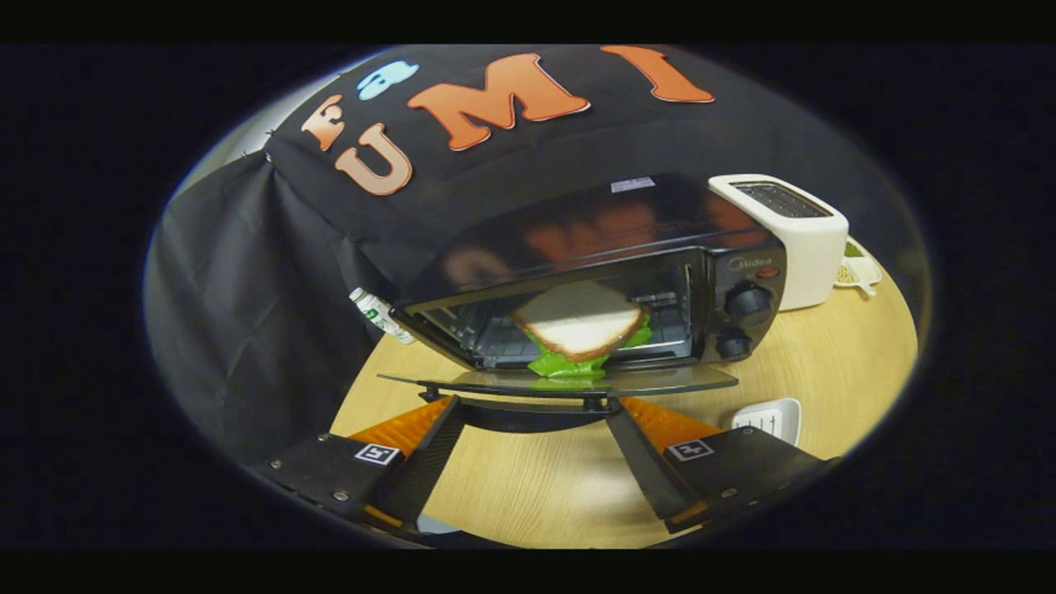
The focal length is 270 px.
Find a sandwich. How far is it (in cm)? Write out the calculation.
Location: (581, 320)
Endpoints: (537, 345), (644, 310)
Span in the image = √((644 − 537)² + (345 − 310)²) = 113 px
Real span ≈ 12.2 cm
Depth = focal length × real span / span in the image = 270 × 12.2 / 113 = 29.2 cm
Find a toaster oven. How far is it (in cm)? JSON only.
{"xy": [650, 236], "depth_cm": 18.1}
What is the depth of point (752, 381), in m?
0.220
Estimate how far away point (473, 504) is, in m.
0.242
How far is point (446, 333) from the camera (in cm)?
33.3
